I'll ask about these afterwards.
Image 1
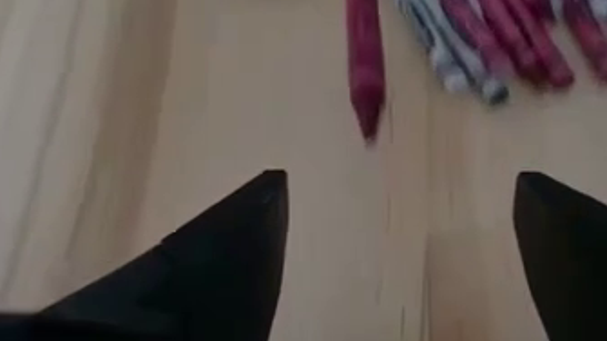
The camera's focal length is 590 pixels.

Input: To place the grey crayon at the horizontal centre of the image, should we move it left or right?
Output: Left
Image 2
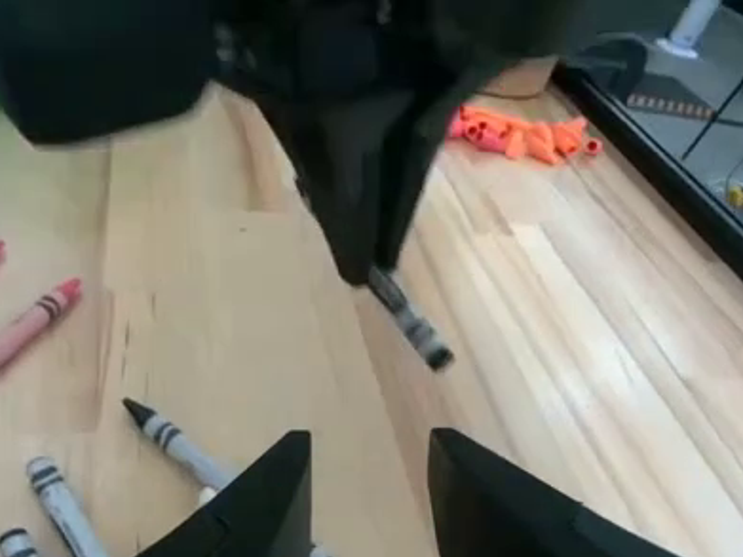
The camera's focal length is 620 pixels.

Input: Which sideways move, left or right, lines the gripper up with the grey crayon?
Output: Left
